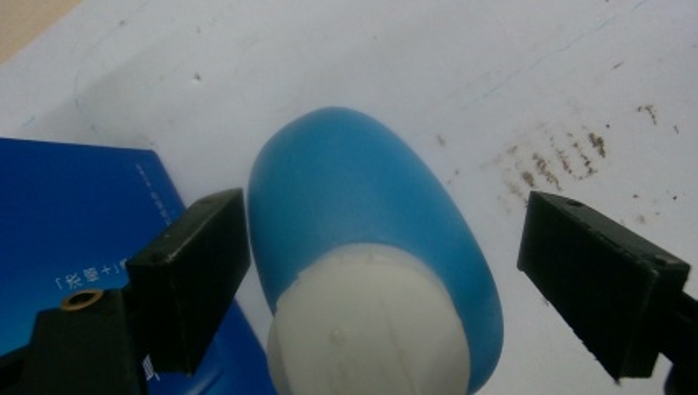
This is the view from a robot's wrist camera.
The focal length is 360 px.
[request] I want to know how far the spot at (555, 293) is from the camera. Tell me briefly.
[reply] It's roughly 8.9 centimeters from the lens.
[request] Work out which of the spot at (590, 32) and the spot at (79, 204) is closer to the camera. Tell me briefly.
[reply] That's the spot at (79, 204).
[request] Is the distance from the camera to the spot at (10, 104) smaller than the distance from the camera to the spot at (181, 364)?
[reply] no
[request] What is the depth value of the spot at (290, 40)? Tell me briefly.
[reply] 24.0 centimeters, roughly.
